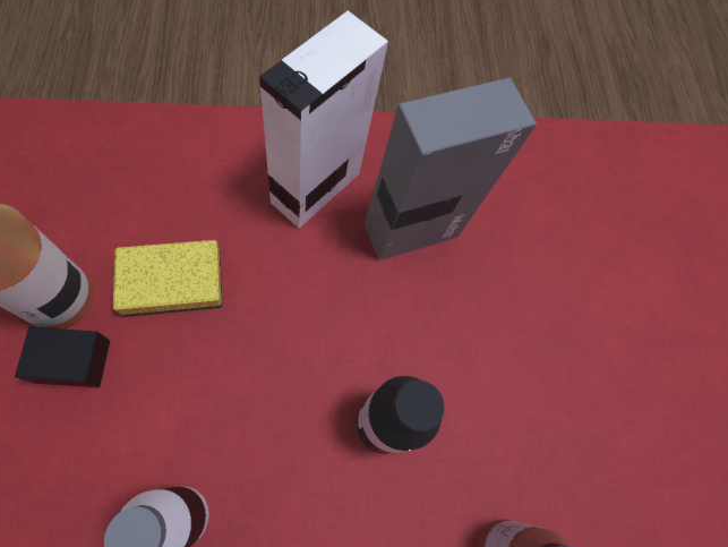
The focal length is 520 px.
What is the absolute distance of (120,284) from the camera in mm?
427

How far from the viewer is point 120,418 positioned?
0.414 m

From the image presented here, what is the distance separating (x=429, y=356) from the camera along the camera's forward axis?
0.465m

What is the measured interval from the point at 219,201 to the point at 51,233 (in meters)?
0.155

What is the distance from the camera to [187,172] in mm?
499

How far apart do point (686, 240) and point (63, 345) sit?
58.9 centimetres

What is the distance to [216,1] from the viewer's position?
4.758 ft

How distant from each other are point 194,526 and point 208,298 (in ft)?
0.571

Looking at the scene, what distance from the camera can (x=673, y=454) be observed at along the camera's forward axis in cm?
46.3

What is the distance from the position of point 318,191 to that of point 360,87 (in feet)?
0.373

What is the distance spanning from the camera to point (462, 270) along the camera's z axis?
49.9 cm

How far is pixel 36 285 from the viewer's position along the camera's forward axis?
0.357m

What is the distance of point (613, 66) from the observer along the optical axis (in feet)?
5.052

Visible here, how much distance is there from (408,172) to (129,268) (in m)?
0.252

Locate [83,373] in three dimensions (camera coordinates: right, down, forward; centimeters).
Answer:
(-21.8, 7.7, 39.0)

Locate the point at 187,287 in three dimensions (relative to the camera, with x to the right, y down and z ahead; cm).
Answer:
(-15.1, 1.1, 43.3)

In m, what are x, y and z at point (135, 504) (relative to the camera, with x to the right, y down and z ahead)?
(-0.137, 0.138, 0.305)

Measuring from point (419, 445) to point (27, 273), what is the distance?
0.948ft
